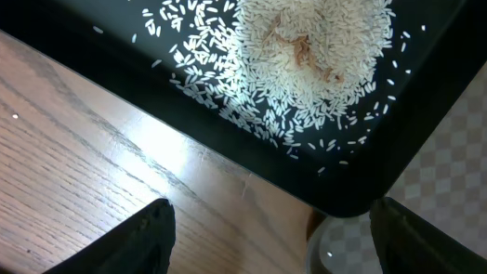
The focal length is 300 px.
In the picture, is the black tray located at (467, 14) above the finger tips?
Yes.

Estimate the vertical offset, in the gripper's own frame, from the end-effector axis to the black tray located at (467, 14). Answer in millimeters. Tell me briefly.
40 millimetres up in the tool frame.

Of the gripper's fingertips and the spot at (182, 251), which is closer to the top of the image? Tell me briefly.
The gripper's fingertips are nearer the top of the image than the spot at (182, 251).

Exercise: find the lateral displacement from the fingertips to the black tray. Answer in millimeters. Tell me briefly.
About 132 millimetres to the right, I think.

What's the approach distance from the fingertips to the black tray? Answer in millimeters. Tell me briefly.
That'd be 137 millimetres.

